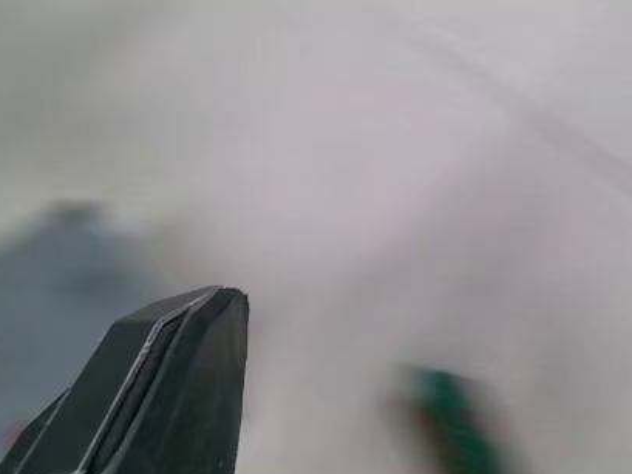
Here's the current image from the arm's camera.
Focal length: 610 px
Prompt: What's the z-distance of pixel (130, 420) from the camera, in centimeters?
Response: It's about 6.3 centimeters away.

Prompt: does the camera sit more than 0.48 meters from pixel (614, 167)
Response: No

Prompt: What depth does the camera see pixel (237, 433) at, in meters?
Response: It's roughly 0.090 meters from the lens.

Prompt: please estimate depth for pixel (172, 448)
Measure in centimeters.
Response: The camera is 6.5 centimeters from pixel (172, 448).

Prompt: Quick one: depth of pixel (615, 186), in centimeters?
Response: 23.1 centimeters, roughly.

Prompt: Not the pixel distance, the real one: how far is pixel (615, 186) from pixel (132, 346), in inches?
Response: ~8.5 inches

